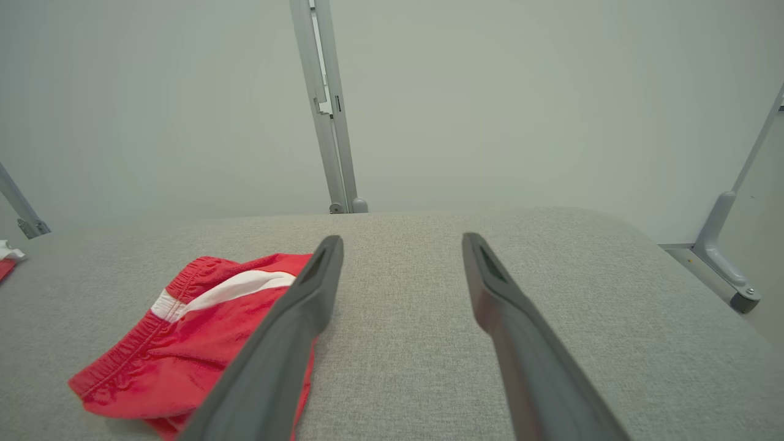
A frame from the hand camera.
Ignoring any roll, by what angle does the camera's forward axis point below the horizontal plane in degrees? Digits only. 30
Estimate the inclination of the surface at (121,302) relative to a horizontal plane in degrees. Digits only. 0
